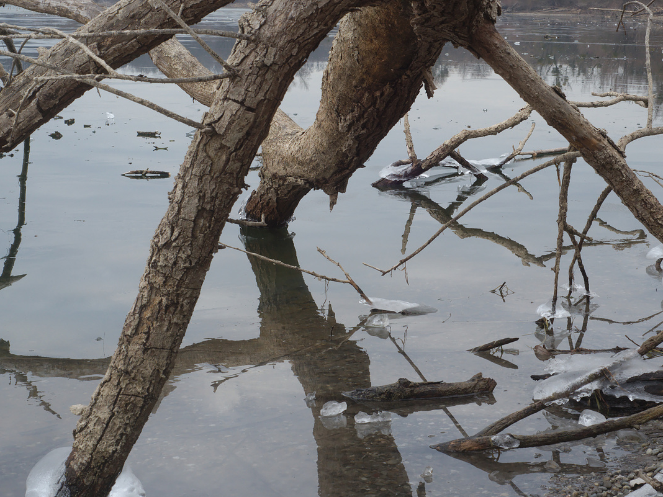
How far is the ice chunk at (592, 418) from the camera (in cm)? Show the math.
Endpoints: (580, 413), (606, 420)
True span: about 10.6 cm
Span in the image = sqrt((606 - 580)^2 + (420 - 413)^2) = 27 px
Focal length: about 700 px
Depth = focal length * true span / span in the image = 700 * 10.6 / 27 = 274.8 cm
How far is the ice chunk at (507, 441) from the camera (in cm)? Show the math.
Endpoints: (491, 441), (520, 441)
True span: about 10.5 cm
Span in the image = 520 - 491 = 29 px
Depth = focal length * true span / span in the image = 700 * 10.5 / 29 = 253.4 cm
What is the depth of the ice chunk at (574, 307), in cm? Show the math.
Endpoints: (535, 311), (597, 295)
True span: about 35.7 cm
Span in the image = sqrt((597 - 535)^2 + (311 - 295)^2) = 64 px
Depth = focal length * true span / span in the image = 700 * 35.7 / 64 = 390.5 cm
